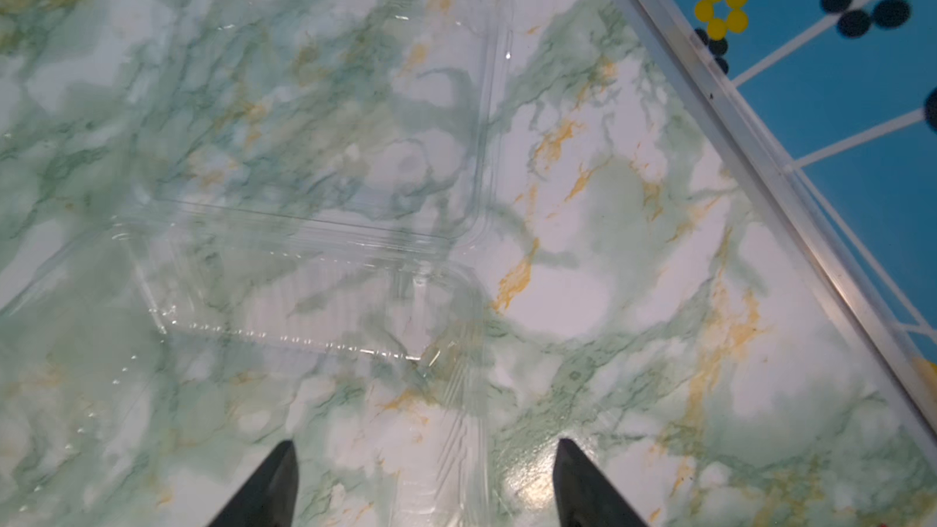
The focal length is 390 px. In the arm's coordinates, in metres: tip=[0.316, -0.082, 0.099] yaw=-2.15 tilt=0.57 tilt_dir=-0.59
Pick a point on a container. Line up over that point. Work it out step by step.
Container: pixel (266, 310)
Spot straight below the gripper: (414, 372)
Gap right in the picture ≈ -0.073 m
Gap up in the picture ≈ 0.028 m
Picture right, in the arm's axes = (cos(yaw), sin(yaw)) = (cos(-2.15), sin(-2.15)) = (-0.547, -0.837)
Picture up, in the arm's axes = (-sin(yaw), cos(yaw)) = (0.837, -0.547)
Move = gap right * picture right + gap up * picture up = -0.073 * (-0.547, -0.837) + 0.028 * (0.837, -0.547) = (0.063, 0.046) m
Target = tip + move = (0.316, -0.082) + (0.063, 0.046) = (0.379, -0.036) m
Length of the move = sqrt(0.063^2 + 0.046^2) = 0.078 m
Lined up already (within 0.02 m)? 0.078 >= 0.02, so no
